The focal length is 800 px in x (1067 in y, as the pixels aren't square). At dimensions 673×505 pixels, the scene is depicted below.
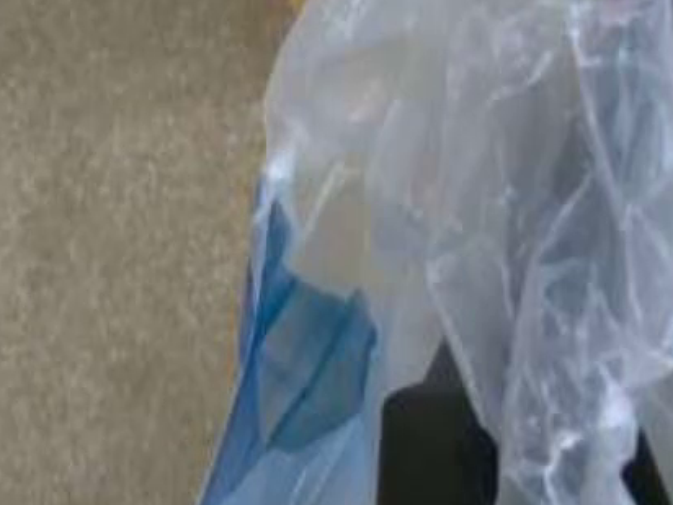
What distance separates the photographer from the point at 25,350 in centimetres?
39.4

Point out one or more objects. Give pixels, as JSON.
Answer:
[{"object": "bag liner", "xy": [562, 278]}]

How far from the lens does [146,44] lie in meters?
0.493

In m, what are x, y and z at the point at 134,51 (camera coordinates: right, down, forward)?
(-0.116, -0.086, 0.489)

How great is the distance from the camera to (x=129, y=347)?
1.317ft

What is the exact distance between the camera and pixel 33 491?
1.194 ft

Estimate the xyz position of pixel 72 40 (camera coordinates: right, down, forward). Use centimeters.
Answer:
(-15.0, -9.0, 48.6)

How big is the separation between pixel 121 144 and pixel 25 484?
0.154 metres

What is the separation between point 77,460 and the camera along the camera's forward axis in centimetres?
37.3

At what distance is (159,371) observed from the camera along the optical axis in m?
0.398

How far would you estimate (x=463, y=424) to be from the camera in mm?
117

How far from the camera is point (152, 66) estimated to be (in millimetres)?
485
